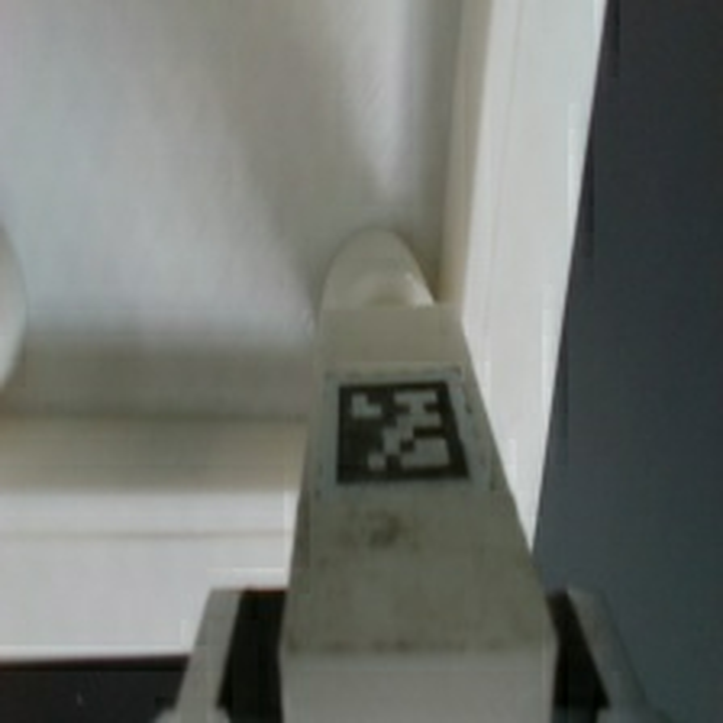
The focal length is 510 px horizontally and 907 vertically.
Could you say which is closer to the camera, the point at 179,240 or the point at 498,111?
the point at 498,111

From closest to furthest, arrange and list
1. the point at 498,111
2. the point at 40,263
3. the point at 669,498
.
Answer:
the point at 498,111
the point at 40,263
the point at 669,498

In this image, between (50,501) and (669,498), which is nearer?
(50,501)

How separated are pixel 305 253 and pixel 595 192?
0.295ft

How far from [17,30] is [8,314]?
4.2 cm

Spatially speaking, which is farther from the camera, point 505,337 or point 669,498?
point 669,498

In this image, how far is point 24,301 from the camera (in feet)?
0.469

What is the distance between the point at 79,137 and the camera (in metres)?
0.136

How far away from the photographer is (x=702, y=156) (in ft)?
0.525

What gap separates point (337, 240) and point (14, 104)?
0.285 ft

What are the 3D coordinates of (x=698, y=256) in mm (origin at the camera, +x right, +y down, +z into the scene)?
(108, -18, 167)

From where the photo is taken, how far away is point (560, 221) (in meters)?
0.127

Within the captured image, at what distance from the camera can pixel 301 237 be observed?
0.149m

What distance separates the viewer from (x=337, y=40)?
13.9 cm

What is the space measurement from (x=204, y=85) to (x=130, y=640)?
0.289ft

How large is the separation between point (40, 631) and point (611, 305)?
0.584ft

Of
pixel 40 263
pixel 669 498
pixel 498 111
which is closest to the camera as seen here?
pixel 498 111

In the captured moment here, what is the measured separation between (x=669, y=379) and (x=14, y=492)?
0.200 metres

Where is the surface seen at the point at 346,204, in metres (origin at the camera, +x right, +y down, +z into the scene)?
(-0.006, -0.025, 0.148)

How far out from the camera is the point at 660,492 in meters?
0.184

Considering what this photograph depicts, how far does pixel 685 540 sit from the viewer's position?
0.191 m

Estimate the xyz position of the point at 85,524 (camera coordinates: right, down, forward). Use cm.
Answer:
(-7.3, 2.5, 13.4)

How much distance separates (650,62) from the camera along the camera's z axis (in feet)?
0.497
